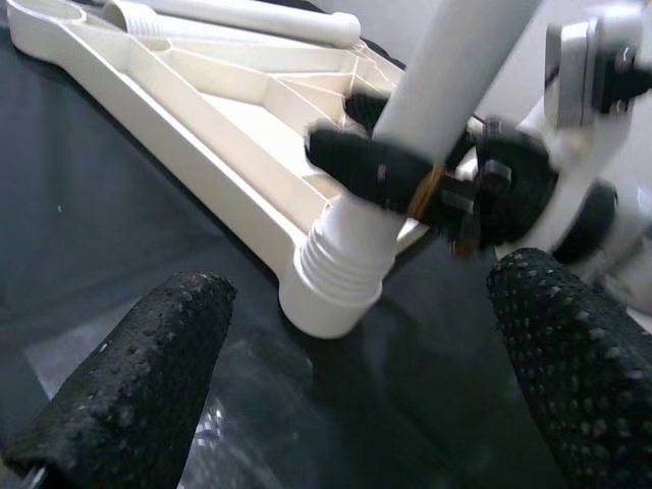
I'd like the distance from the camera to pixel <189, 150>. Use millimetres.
Its depth is about 291 mm.
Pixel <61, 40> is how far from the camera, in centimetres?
Roughly 32.6 cm from the viewpoint.
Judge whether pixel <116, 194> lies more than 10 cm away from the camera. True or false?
True.
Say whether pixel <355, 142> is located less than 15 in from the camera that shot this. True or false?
True.
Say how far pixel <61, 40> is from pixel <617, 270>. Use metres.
0.417 m
